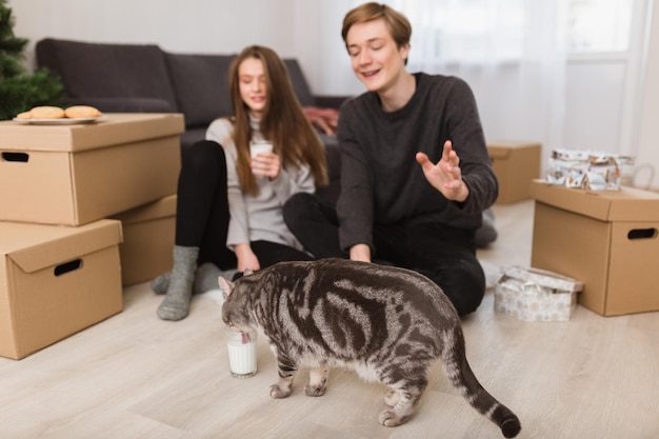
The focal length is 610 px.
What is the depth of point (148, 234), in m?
2.297
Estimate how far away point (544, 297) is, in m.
1.954
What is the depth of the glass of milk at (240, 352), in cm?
154.7
